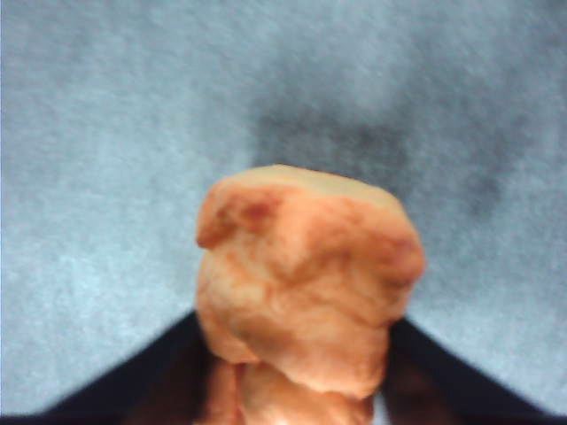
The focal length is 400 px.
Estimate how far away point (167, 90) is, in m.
0.12
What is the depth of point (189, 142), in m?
0.12
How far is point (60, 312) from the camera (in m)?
0.16
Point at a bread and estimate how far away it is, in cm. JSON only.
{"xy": [301, 292], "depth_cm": 7.9}
